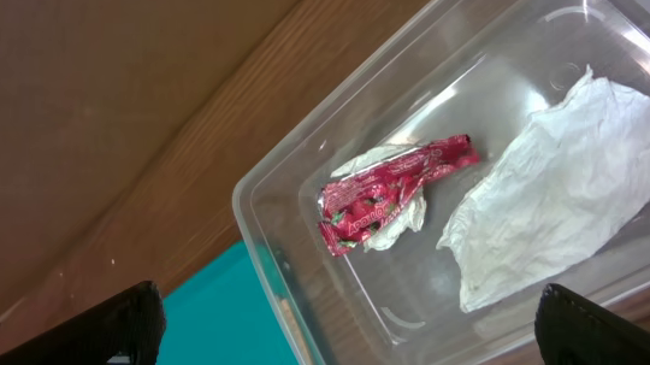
Input: To tow the white napkin at pixel (596,152) toward the nearer side edge of the picture, do you pull it right?
Output: yes
Input: If you cut the photo in half but wanted to keep the white napkin at pixel (596,152), which half would you keep, left or right?
Output: right
